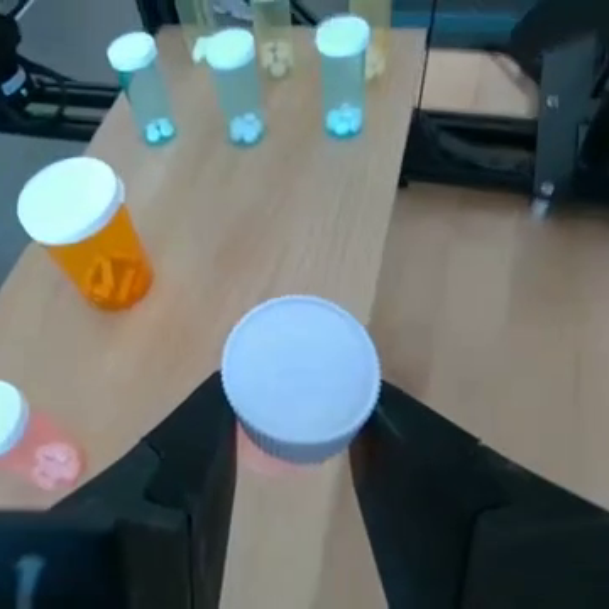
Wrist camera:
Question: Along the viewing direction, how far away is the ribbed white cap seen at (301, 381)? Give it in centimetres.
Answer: roughly 8 cm

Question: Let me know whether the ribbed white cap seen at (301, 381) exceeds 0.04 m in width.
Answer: no

